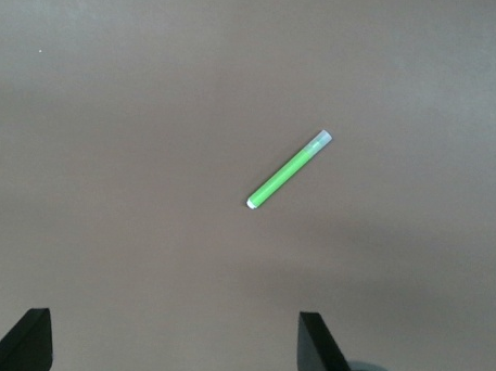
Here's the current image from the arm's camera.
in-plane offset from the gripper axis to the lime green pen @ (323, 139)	Right by 158 millimeters; up by 55 millimeters.
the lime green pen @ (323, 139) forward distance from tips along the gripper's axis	358 millimeters.
